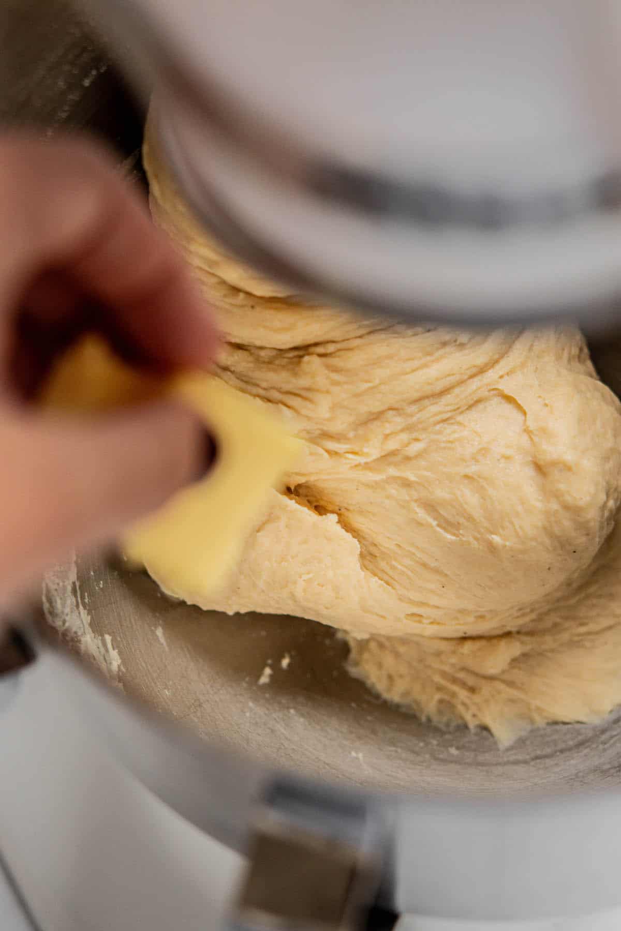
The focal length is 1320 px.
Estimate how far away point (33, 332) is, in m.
0.236
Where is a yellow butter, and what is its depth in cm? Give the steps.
Pixel: (206, 504)
Edge pixels: (92, 336), (243, 544)
Apparent size = √((243 - 92)² + (544 - 336)²) = 257 px
Real size ≈ 4.5 cm
Distance = focal length · real size / apparent size = 1320 · 4.5 / 257 = 23.1 cm
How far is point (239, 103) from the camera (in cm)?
16.9
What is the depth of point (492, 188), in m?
0.167
